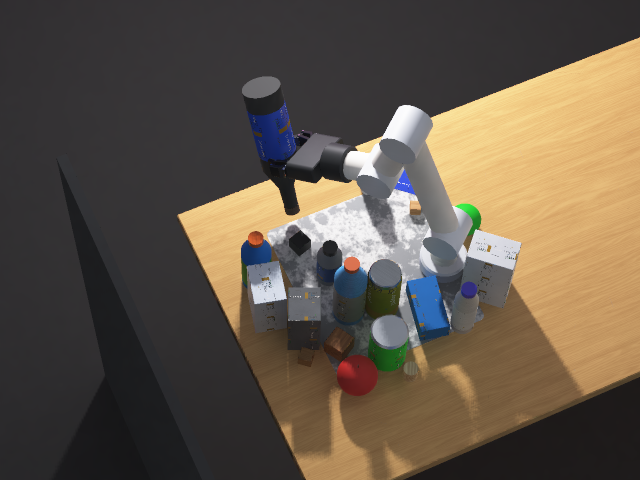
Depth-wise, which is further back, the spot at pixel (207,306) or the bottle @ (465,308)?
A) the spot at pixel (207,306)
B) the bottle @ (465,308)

A

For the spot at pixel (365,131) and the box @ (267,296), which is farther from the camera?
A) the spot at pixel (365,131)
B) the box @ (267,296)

A

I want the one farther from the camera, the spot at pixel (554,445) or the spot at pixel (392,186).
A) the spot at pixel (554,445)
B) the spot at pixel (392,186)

A

